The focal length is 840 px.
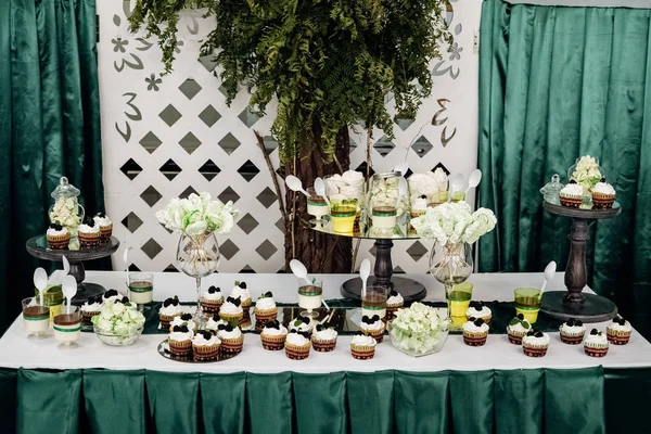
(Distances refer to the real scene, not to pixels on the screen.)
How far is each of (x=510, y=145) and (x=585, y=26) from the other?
1.98ft

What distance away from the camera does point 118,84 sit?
3.83 m

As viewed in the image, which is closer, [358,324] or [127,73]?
[358,324]

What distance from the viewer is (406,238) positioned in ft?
9.28

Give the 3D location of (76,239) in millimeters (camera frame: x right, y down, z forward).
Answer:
(-868, 78, 2941)

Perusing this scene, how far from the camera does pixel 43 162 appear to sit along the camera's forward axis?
3.76m

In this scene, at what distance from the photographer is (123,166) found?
392 cm

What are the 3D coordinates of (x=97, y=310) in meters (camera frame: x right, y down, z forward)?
(-0.75, 0.31, 2.75)

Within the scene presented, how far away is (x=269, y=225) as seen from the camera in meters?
3.99

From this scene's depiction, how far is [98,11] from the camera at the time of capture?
12.3ft

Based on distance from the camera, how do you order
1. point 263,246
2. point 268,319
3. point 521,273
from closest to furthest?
point 268,319 < point 521,273 < point 263,246

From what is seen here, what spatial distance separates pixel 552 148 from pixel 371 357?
5.61 feet

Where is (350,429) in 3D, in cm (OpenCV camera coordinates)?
(7, 62, 246)

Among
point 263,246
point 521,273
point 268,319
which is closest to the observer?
point 268,319

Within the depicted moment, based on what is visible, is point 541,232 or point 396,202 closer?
point 396,202

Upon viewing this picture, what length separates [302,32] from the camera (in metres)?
3.05

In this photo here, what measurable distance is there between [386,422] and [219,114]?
189 centimetres

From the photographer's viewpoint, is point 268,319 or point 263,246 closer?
point 268,319

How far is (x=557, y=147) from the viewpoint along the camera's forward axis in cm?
377

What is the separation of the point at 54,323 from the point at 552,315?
161cm

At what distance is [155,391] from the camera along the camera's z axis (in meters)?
2.42

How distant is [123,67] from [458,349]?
2.10 metres

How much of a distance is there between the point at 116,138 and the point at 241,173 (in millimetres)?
594
